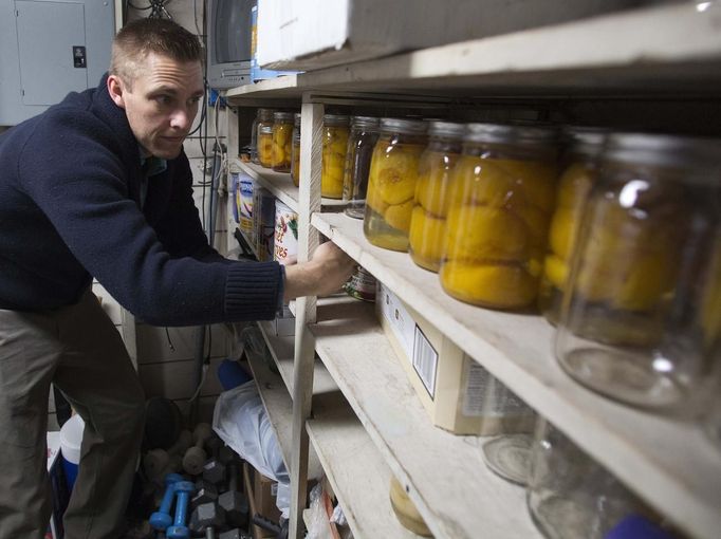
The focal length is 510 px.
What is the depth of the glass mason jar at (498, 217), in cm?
49.1
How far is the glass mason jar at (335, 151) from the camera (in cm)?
105.3
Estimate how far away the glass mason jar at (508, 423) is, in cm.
67.1
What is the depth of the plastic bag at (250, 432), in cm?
183.6
